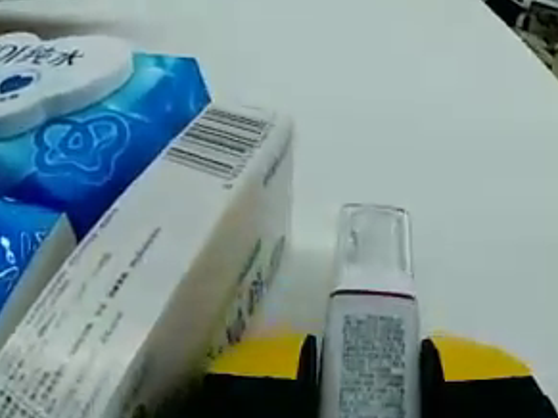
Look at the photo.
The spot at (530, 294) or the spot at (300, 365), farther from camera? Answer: The spot at (530, 294).
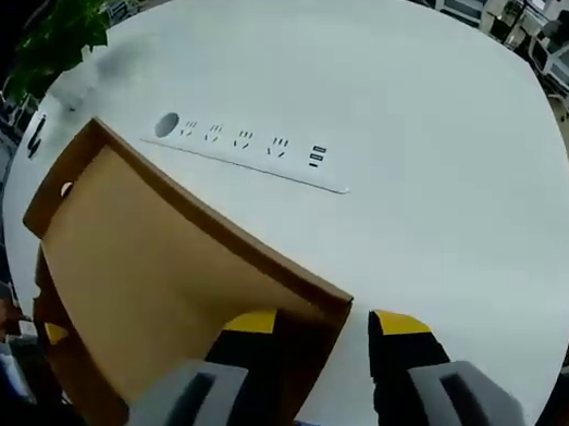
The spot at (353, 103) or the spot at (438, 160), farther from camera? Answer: The spot at (353, 103).
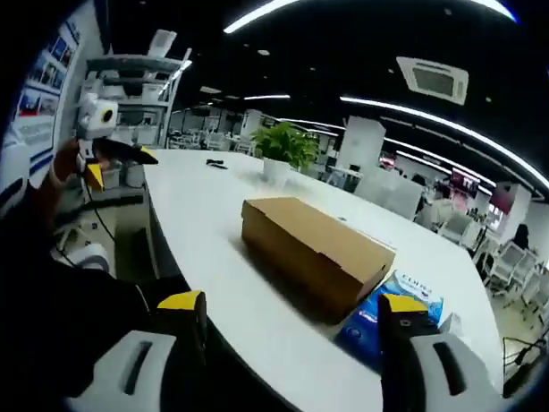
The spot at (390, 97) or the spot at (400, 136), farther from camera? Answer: The spot at (400, 136).
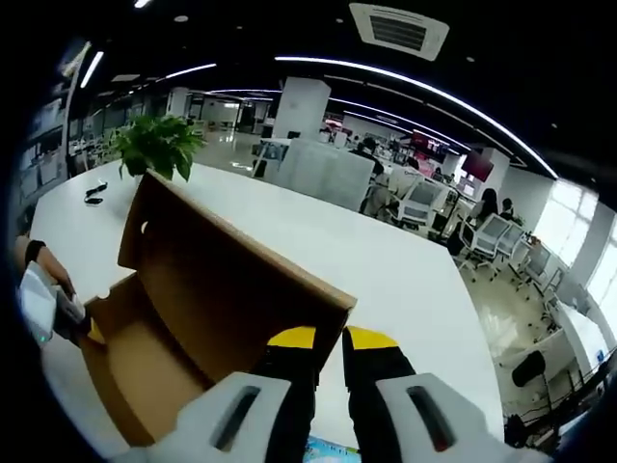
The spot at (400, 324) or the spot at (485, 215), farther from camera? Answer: The spot at (485, 215).
